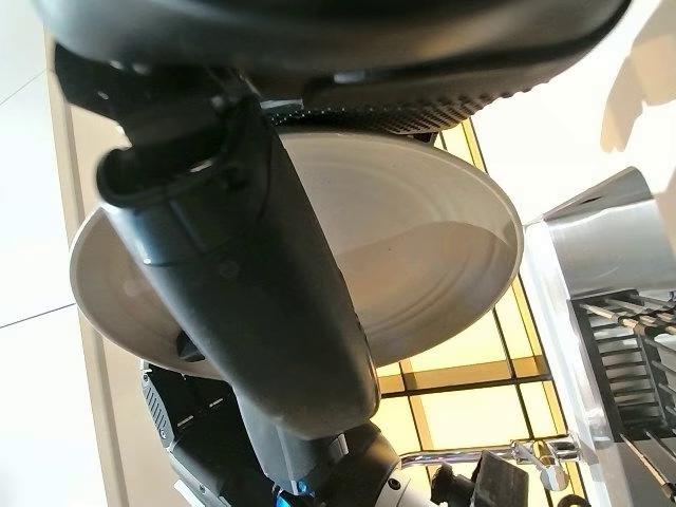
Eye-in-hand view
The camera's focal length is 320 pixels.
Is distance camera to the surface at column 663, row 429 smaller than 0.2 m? no
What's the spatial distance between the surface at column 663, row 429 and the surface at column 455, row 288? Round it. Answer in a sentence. Measured in 3D, the distance from the surface at column 663, row 429 to the surface at column 455, row 288 is 0.52 m.
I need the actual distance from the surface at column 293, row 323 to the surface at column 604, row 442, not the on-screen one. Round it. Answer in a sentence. The distance of the surface at column 293, row 323 from the surface at column 604, row 442 is about 0.63 m.
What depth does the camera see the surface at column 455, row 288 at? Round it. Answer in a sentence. From the lens, the surface at column 455, row 288 is about 0.18 m away.
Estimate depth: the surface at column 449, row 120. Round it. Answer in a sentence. The z-distance from the camera to the surface at column 449, row 120 is 0.07 m.
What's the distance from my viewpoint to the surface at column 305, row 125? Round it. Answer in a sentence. The distance from the camera to the surface at column 305, row 125 is 0.08 m.
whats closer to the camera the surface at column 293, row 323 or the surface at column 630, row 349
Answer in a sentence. Of the surface at column 293, row 323 and the surface at column 630, row 349, the lower depth value goes to the surface at column 293, row 323.
